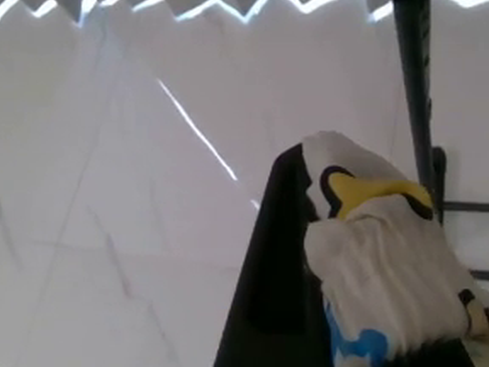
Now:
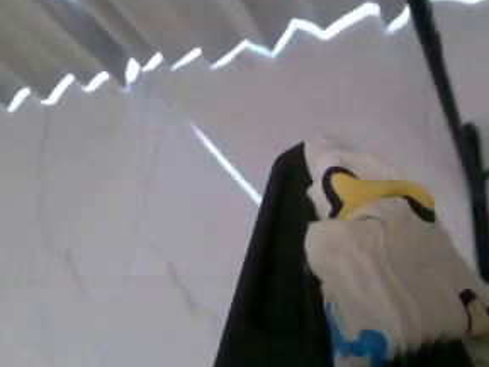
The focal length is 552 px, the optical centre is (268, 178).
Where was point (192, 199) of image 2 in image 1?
[137, 168]
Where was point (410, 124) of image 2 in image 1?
[376, 132]
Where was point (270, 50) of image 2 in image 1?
[243, 13]
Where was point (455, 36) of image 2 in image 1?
[440, 41]
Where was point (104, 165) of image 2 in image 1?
[45, 109]
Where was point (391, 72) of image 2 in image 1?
[366, 67]
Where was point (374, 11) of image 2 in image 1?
out of view
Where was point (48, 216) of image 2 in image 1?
out of view
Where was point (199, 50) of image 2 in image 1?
out of view
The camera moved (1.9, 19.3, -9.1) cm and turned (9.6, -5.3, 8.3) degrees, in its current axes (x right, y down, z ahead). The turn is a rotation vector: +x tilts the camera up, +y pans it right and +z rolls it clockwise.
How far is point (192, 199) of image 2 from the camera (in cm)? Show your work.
Same point in image 1: (137, 168)
Lens distortion: small
Without the rotation = (137, 168) rotated by (-9.6, 5.3, -8.3) degrees = (195, 276)
Shift in y = 276 - 199 = 77 px
Pixels from centre = 276 - 178 = 98 px
Depth = (focal length * move down - pixels from centre * move ahead) / shift = (552 * 19.3 - 98 * (-9.1)) / 77 = (10653.6 - (-891.8)) / 77 = 11545.4 / 77 = 149.9 cm
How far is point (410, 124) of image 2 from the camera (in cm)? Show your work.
Same point in image 1: (376, 132)
Lens distortion: small
Without the rotation = (376, 132) rotated by (-9.6, 5.3, -8.3) degrees = (429, 205)
Shift in y = 205 - 124 = 81 px
Pixels from centre = 205 - 178 = 27 px
Depth = (focal length * move down - pixels from centre * move ahead) / shift = (552 * 19.3 - 27 * (-9.1)) / 81 = (10653.6 - (-245.7)) / 81 = 10899.3 / 81 = 134.6 cm
